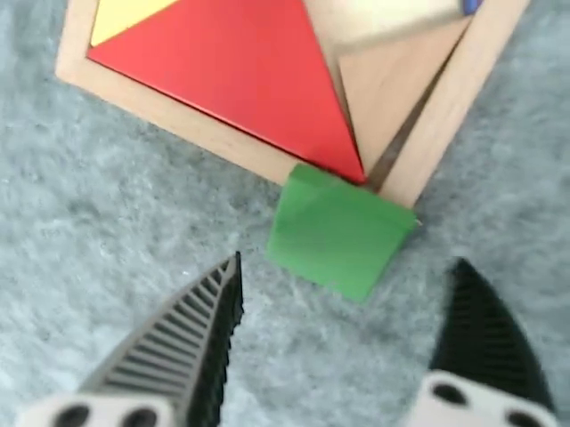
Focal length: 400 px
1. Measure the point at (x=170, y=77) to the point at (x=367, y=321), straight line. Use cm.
9.5 cm
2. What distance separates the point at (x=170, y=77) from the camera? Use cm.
11.7 cm
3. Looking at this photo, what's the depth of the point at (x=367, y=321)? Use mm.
128 mm
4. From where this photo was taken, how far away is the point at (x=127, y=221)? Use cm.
13.9 cm
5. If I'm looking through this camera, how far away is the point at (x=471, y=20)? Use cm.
10.0 cm
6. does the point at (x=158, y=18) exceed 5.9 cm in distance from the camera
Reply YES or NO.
YES
